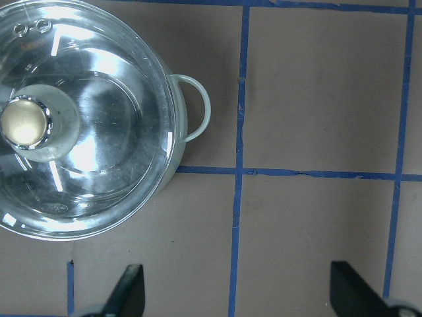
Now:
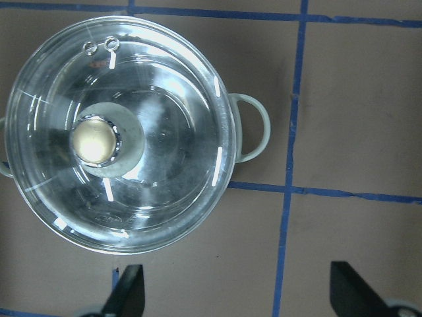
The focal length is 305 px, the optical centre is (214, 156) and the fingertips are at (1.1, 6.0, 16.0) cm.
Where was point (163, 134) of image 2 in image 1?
[110, 120]
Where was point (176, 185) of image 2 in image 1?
[125, 171]
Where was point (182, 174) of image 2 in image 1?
[131, 159]
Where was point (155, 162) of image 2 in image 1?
[103, 149]
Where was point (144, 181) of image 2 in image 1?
[92, 169]
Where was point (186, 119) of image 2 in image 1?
[132, 104]
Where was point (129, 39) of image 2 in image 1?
[64, 22]
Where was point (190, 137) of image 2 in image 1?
[137, 121]
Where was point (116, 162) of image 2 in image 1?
[51, 145]
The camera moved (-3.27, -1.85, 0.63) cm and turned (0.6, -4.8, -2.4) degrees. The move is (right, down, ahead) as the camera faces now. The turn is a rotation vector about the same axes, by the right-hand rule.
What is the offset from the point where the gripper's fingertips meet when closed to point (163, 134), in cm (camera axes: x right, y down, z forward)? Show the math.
Match in image 1: (110, 120)
Lens distortion: small
Without the rotation = (110, 120) rotated by (-0.6, 4.8, 2.4) degrees = (139, 120)
Parallax in x = 139 - 163 = -24 px
Pixels from centre = 139 - 214 = -75 px
Depth = (focal length × move right - pixels from centre × move ahead) / parallax = (305 × (-3.27) - (-75) × 0.63) / (-24) = (-997.35 - (-47.25)) / (-24) = -950.1 / (-24) = 39.6 cm
Right of the camera = (x - centre x) × depth / focal length = (163 - 214) × 39.6 / 305 = -6.6 cm
Down from the camera = (y - centre y) × depth / focal length = (134 - 156) × 39.6 / 305 = -2.9 cm
From the fingertips = (right, down, depth) - fingertips = (-6.6, -2.9, 39.6) - (1.1, 6.0, 16.0) = (-7.7, -8.9, 23.6) cm
Between the fingers? no
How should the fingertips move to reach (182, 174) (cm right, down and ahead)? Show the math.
Match in image 1: (131, 159)
Lens distortion: small
Without the rotation = (131, 159) rotated by (-0.6, 4.8, 2.4) degrees = (158, 159)
Parallax in x = 158 - 182 = -24 px
Pixels from centre = 158 - 214 = -56 px
Depth = (focal length × move right - pixels from centre × move ahead) / parallax = (305 × (-3.27) - (-56) × 0.63) / (-24) = (-997.35 - (-35.28)) / (-24) = -962.07 / (-24) = 40.1 cm
Right of the camera = (x - centre x) × depth / focal length = (182 - 214) × 40.1 / 305 = -4.2 cm
Down from the camera = (y - centre y) × depth / focal length = (174 - 156) × 40.1 / 305 = 2.4 cm
From the fingertips = (right, down, depth) - fingertips = (-4.2, 2.4, 40.1) - (1.1, 6.0, 16.0) = (-5.3, -3.6, 24.1) cm
Between the fingers? no
